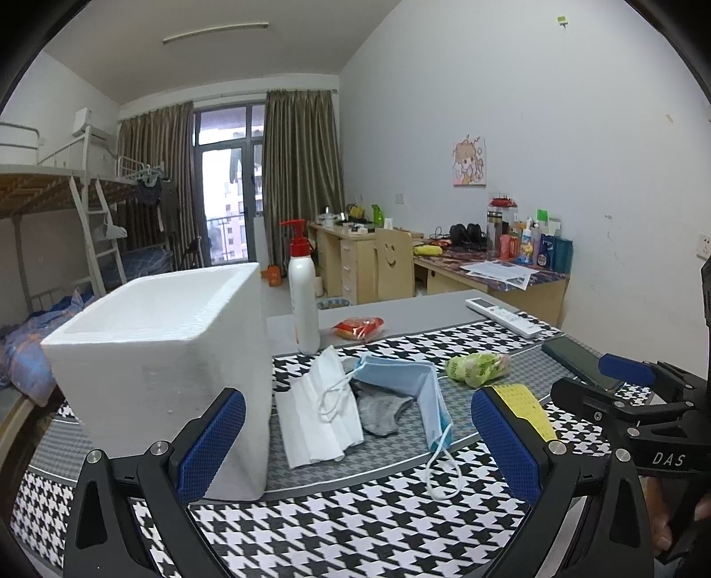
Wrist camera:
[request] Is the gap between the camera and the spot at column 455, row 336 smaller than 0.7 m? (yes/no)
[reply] yes
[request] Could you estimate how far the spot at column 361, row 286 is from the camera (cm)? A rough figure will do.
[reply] approx. 193 cm
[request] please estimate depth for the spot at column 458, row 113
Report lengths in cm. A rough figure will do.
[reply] approx. 129 cm
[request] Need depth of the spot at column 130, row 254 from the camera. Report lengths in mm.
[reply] approx. 2536 mm
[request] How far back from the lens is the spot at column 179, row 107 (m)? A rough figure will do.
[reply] approx. 2.37 m
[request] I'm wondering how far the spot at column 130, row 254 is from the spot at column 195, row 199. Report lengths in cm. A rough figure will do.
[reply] approx. 114 cm
